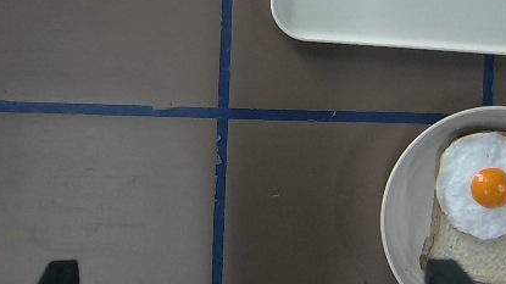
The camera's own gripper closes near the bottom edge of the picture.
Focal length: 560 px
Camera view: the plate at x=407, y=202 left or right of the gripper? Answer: right
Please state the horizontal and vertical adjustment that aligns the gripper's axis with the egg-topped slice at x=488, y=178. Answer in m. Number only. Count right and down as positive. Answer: (0.231, 0.068)
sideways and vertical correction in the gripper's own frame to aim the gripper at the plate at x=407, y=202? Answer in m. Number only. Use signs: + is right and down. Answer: (0.171, 0.097)
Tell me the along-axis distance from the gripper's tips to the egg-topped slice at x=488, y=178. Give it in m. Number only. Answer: 0.316
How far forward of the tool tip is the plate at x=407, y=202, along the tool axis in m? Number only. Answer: 0.337
